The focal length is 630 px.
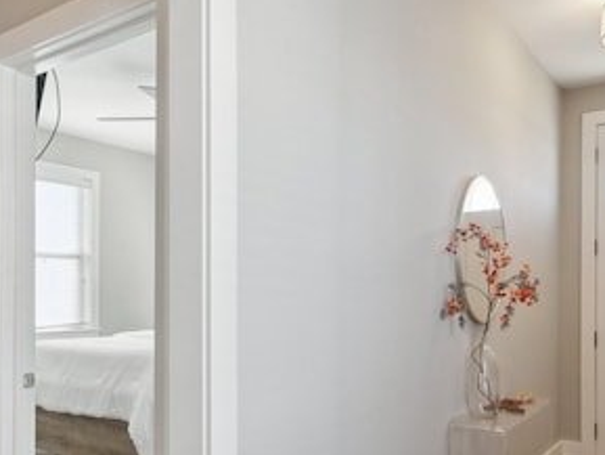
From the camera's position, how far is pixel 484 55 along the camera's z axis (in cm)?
323

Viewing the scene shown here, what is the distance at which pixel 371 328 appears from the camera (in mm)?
2078

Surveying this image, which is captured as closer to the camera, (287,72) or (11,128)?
(287,72)

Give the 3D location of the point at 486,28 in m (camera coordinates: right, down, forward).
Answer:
(0.90, -0.95, 3.26)

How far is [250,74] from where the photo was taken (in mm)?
1611

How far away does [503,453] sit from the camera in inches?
102

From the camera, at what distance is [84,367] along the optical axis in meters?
3.81

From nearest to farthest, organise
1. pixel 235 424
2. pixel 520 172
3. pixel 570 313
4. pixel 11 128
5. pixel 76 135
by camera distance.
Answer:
pixel 235 424
pixel 11 128
pixel 520 172
pixel 570 313
pixel 76 135

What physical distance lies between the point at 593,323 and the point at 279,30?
11.7 ft

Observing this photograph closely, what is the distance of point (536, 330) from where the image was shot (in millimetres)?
3921

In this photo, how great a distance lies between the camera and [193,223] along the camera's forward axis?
1441 millimetres

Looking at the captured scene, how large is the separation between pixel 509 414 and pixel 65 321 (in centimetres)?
455

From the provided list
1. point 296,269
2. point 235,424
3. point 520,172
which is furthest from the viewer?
point 520,172

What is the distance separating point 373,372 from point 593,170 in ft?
10.1

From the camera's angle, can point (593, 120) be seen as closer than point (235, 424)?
No

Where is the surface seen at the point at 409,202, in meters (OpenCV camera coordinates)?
(0.39, -0.08, 2.38)

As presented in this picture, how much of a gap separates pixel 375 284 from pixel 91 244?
15.7ft

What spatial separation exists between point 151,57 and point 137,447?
96.6 inches

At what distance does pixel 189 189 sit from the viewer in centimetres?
146

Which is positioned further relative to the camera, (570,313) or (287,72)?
(570,313)

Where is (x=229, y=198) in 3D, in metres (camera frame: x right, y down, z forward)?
(-0.17, -0.06, 1.49)

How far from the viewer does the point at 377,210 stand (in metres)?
2.15

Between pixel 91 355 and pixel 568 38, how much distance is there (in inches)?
134
